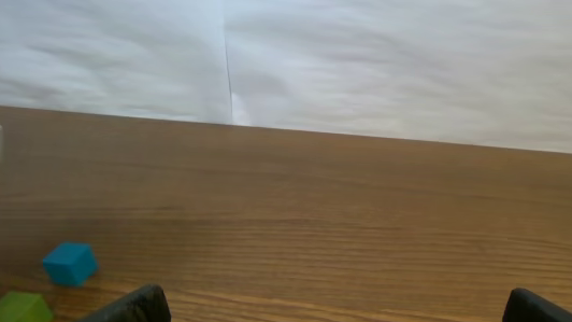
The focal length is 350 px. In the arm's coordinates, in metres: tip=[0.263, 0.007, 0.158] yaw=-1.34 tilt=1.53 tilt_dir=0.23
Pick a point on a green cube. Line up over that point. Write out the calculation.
Green cube: pixel (20, 312)
Spot straight below the gripper: below the picture
Gap right in the picture: about -0.225 m
Gap up in the picture: about 0.103 m
Picture right, in the arm's axes = (cos(yaw), sin(yaw)) = (cos(-1.34), sin(-1.34)) = (0.229, -0.973)
Picture up, in the arm's axes = (-sin(yaw), cos(yaw)) = (0.973, 0.229)
Move = gap right * picture right + gap up * picture up = -0.225 * (0.229, -0.973) + 0.103 * (0.973, 0.229) = (0.049, 0.243) m
New position = tip + move = (0.263, 0.007) + (0.049, 0.243) = (0.312, 0.250) m
Length of the move = sqrt(0.049^2 + 0.243^2) = 0.248 m
Already lined up (within 0.02 m)? 0.248 >= 0.02, so no
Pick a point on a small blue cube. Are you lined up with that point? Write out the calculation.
Small blue cube: pixel (71, 265)
Spot straight below the gripper: below the picture
Gap right in the picture: about -0.226 m
Gap up in the picture: about 0.159 m
Picture right, in the arm's axes = (cos(yaw), sin(yaw)) = (cos(-1.34), sin(-1.34)) = (0.229, -0.973)
Picture up, in the arm's axes = (-sin(yaw), cos(yaw)) = (0.973, 0.229)
Move = gap right * picture right + gap up * picture up = -0.226 * (0.229, -0.973) + 0.159 * (0.973, 0.229) = (0.103, 0.256) m
New position = tip + move = (0.263, 0.007) + (0.103, 0.256) = (0.366, 0.263) m
Length of the move = sqrt(0.103^2 + 0.256^2) = 0.276 m
Lined up (within 0.02 m)? 0.276 >= 0.02, so no
